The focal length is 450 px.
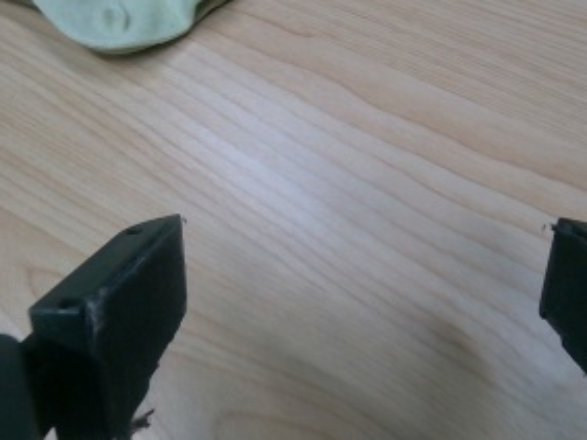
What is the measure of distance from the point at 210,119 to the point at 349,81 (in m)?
0.05

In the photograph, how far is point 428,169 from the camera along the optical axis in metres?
0.15

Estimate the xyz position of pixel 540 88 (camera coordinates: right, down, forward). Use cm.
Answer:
(8.9, -4.8, 15.7)

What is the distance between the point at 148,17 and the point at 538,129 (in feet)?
0.50

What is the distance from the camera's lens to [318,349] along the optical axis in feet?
0.40

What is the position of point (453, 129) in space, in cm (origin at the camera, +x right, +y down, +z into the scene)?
(5.5, -3.1, 15.3)

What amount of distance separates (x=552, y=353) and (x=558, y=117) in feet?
0.27

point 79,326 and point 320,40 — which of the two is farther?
point 320,40

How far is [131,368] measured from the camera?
2.92 inches

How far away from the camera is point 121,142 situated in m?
0.16

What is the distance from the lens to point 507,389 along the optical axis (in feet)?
0.37

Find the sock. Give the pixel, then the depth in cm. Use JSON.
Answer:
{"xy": [113, 5], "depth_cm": 18.4}

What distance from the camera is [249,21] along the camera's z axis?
0.613 ft

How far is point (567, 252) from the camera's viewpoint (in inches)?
3.25

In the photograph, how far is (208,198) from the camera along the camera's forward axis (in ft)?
0.49

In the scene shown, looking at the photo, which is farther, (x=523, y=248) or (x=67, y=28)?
(x=67, y=28)

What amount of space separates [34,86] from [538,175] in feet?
0.62

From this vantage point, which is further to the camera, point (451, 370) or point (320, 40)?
point (320, 40)
